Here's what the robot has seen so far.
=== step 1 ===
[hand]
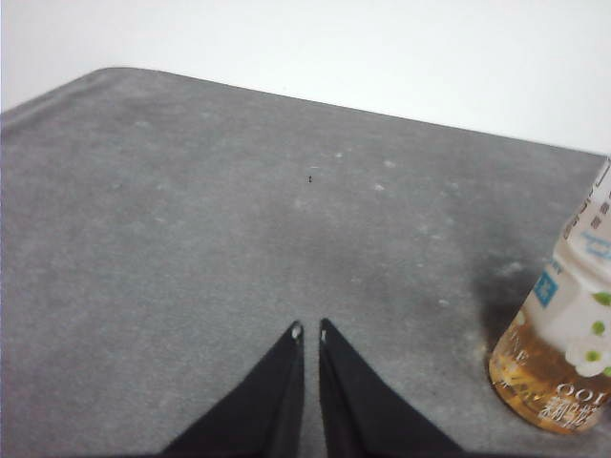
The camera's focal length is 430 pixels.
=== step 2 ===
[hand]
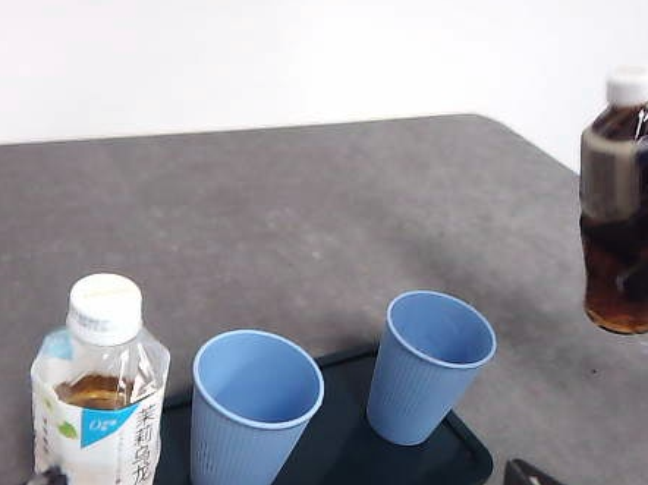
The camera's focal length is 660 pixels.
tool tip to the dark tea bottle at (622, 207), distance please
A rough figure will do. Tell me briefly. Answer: approx 0.41 meters
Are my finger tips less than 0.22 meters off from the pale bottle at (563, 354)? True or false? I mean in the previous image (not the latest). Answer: true
